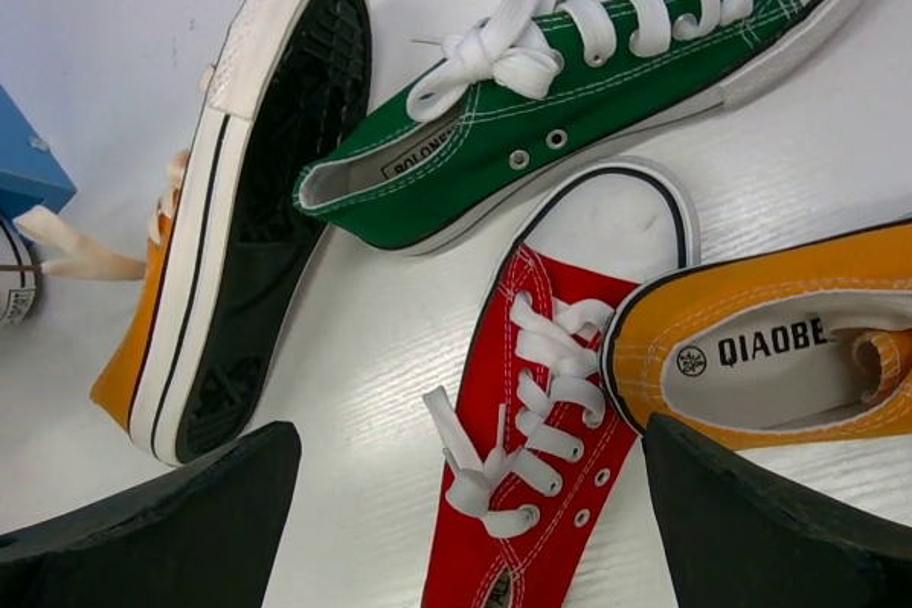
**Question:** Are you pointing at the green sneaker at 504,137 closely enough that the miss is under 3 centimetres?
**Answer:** yes

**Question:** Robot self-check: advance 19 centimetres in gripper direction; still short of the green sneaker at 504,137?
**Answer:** no

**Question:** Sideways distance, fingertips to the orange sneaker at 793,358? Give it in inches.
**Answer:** right 4.6 inches

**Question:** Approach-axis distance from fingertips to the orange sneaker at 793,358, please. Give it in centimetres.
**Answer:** 5.8 centimetres

